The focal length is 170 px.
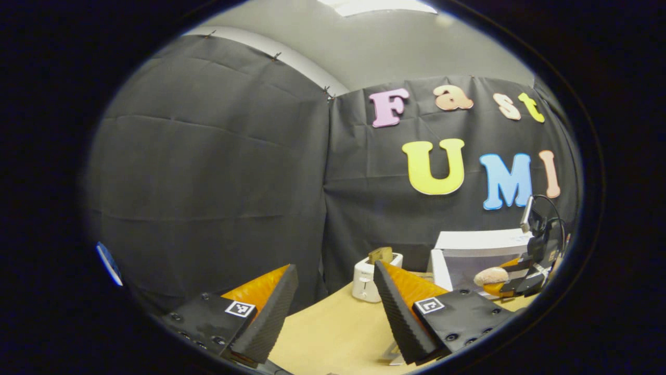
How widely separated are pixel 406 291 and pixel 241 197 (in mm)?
694

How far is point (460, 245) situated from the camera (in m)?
0.38

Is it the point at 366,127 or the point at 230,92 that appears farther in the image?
the point at 366,127

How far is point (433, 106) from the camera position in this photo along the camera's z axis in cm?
78.5

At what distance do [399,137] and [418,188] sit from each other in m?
0.36

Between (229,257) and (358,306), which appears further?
(229,257)

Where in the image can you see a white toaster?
(370, 281)

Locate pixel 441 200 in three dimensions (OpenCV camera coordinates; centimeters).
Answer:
(52.9, 5.3, 69.0)

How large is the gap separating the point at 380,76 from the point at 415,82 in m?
1.64

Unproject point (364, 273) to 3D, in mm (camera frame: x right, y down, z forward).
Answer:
(104, 310, 487)

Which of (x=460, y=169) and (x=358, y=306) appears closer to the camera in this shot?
(x=358, y=306)

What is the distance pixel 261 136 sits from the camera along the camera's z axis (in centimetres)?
71.9

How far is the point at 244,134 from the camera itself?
0.65 meters

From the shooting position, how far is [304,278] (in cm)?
81.2

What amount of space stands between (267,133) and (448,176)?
0.94 metres

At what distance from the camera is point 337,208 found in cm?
99.0

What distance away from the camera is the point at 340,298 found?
1.713 feet

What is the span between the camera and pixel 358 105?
1.09m

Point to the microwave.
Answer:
[484,250]
